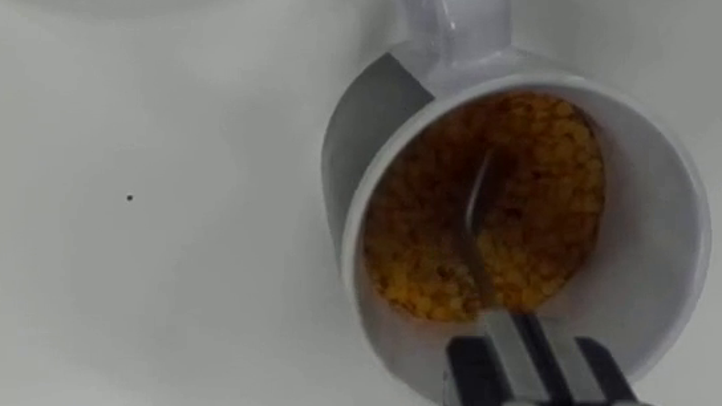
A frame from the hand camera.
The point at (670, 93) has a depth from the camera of 316 millimetres.
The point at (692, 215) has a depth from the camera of 215 millimetres.
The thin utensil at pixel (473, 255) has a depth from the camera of 257 millimetres.
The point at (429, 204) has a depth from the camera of 257 millimetres.
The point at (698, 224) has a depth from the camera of 214 millimetres.
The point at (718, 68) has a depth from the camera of 315 millimetres.
